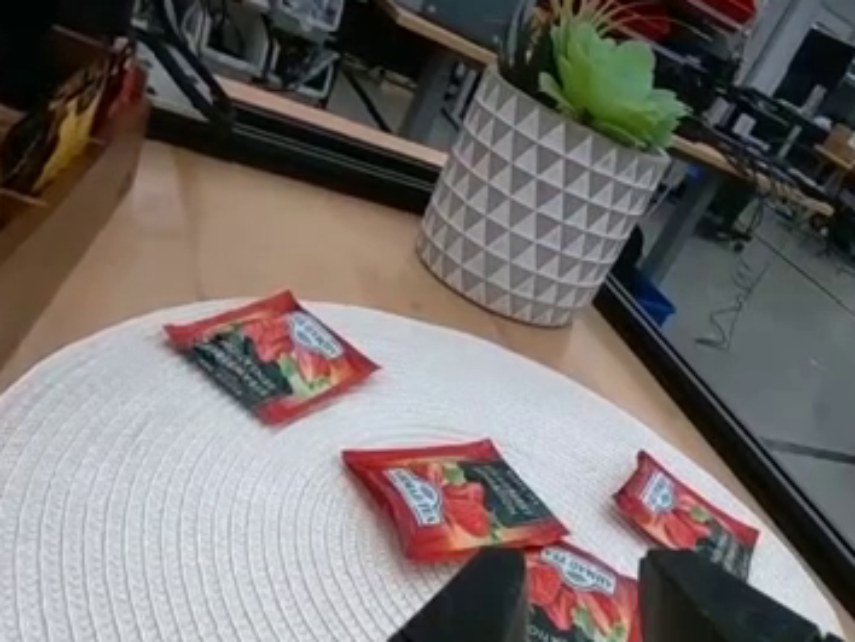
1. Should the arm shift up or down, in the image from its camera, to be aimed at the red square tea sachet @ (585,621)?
Down.
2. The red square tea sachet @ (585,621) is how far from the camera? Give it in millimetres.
Roughly 288 mm.
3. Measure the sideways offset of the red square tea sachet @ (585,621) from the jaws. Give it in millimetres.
Right 19 mm.
